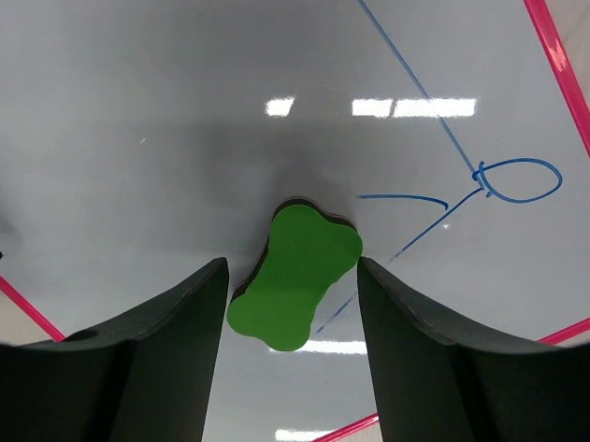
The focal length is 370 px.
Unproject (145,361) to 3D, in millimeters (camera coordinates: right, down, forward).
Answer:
(-29, 27, 69)

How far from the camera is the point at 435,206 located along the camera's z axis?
16.6 centimetres

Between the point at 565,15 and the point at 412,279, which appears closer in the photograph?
the point at 565,15

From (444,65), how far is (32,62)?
0.17 m

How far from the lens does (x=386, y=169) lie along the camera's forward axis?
6.36 inches

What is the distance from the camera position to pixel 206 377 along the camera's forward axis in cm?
11.2

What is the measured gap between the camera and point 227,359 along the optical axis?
0.20 m

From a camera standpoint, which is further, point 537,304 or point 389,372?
point 537,304

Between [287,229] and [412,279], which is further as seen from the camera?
[412,279]

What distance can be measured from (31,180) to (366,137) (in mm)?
159

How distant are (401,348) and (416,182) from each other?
93 mm

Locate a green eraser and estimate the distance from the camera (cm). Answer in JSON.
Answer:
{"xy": [294, 282], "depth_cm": 16.3}

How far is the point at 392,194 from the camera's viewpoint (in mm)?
165

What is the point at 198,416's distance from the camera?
0.10 metres

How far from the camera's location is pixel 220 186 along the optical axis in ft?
0.55

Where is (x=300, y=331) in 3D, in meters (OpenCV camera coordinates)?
(0.003, 0.052, 0.172)

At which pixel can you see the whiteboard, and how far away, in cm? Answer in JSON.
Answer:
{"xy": [182, 109], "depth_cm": 15.8}

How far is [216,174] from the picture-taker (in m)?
0.17

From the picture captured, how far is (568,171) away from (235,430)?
225 mm
